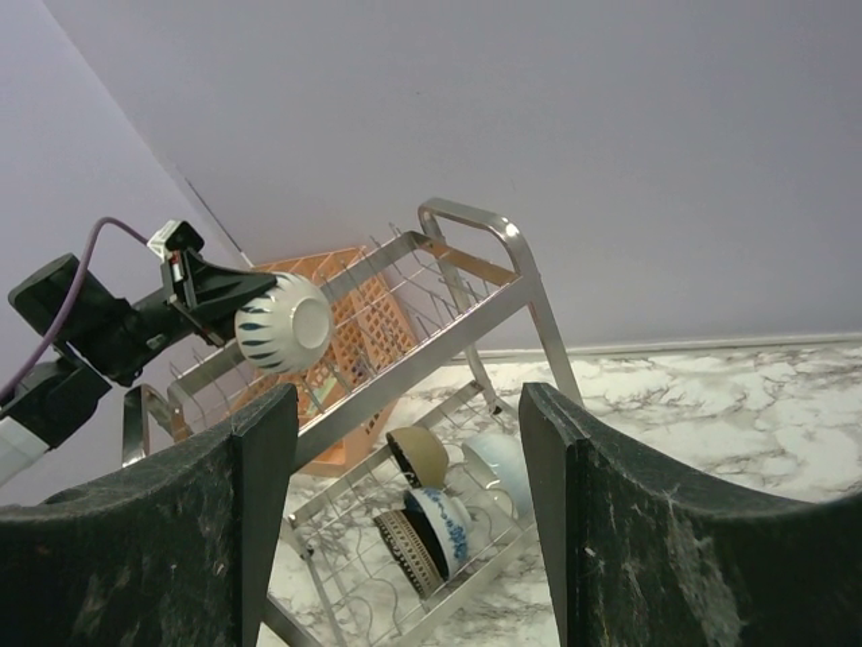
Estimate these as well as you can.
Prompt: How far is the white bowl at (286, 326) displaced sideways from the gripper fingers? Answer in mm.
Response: Estimate: 135 millimeters to the left.

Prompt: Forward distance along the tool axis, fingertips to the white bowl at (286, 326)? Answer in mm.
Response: Around 253 millimeters forward.

